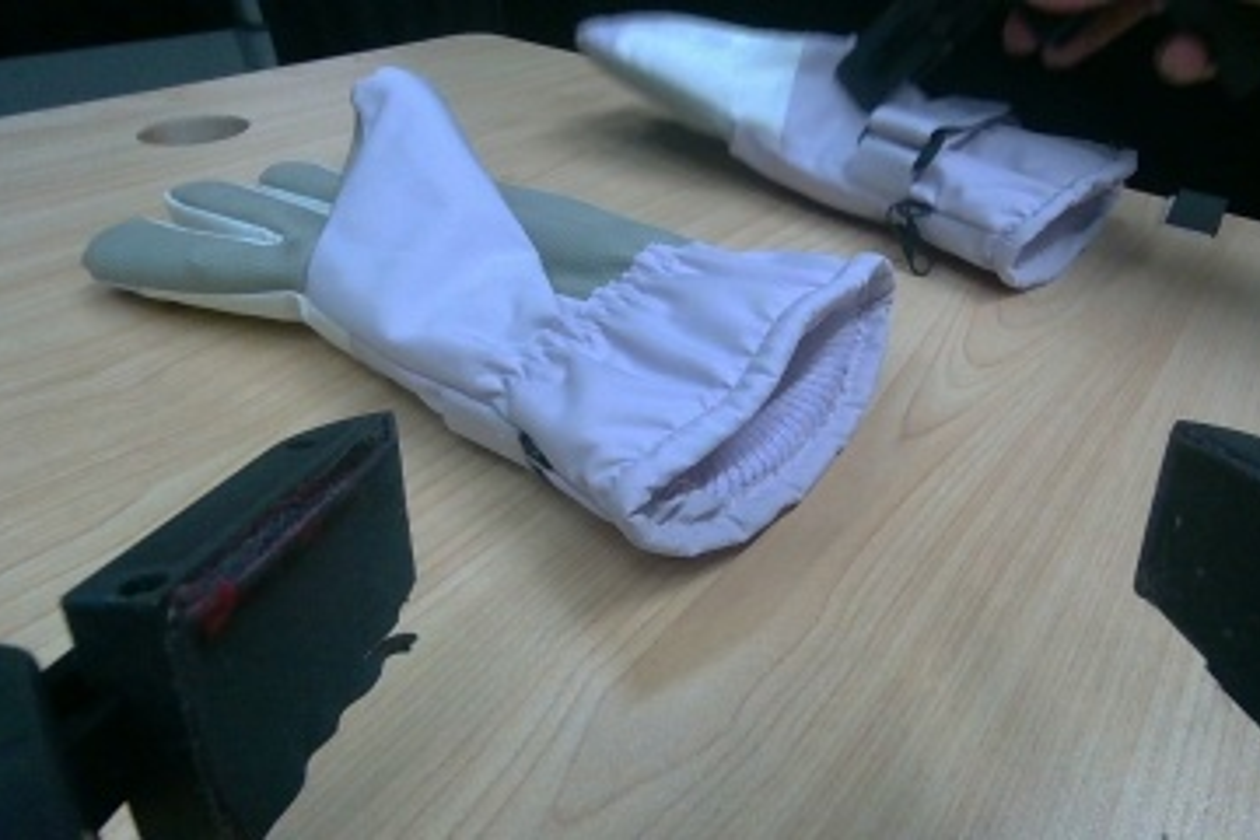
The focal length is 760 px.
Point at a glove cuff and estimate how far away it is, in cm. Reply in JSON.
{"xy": [691, 393], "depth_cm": 16.3}
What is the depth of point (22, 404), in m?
0.203
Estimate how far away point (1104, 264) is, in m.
0.296
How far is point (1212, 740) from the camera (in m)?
0.139
